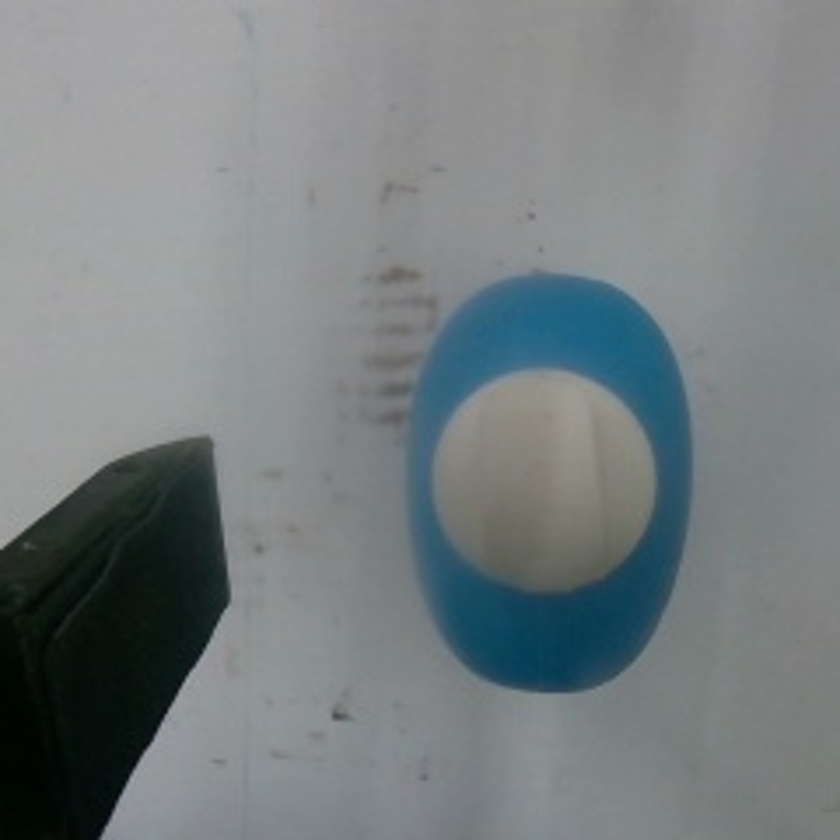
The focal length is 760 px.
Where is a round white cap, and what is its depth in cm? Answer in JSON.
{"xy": [540, 477], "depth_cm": 10.4}
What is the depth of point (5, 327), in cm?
32.3
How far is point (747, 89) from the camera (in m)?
0.285
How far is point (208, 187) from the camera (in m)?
0.310
